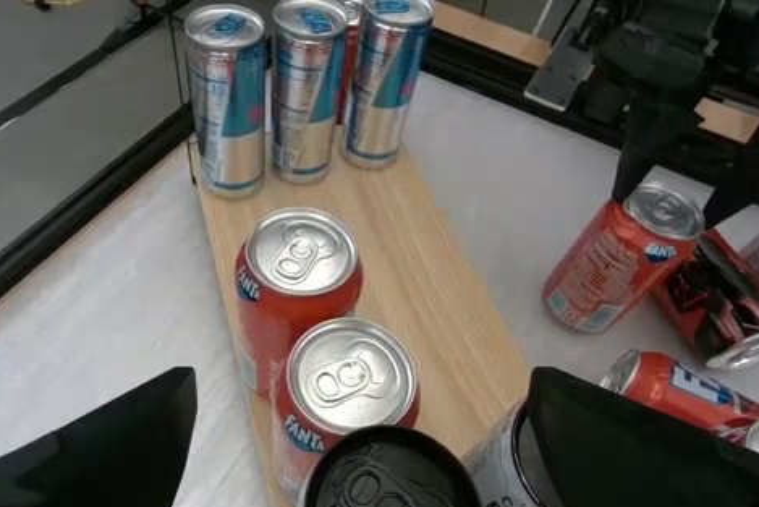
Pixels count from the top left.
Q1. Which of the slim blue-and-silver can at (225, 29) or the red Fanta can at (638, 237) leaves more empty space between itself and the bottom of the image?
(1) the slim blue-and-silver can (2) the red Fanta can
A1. 1

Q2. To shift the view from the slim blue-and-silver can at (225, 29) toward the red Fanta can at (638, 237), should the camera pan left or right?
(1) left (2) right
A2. 2

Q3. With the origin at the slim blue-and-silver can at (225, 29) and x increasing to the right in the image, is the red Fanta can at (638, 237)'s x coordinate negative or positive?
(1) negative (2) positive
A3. 2

